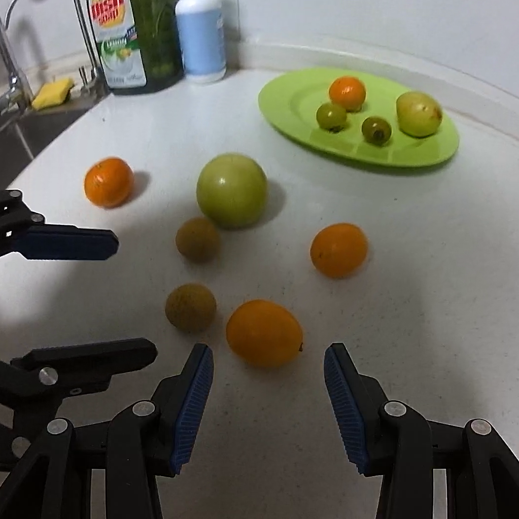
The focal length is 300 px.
Q1. Ignore everything else; how wide is the green apple at <232, 184>?
A1. 4.5 cm

Q2. what depth is the green apple at <232, 184> at
A2. 17.8 cm

Q3. Can you tell me which is farther away, the green plate at <290, 100> or the smooth orange oval citrus at <109, 180>?
A3. The green plate

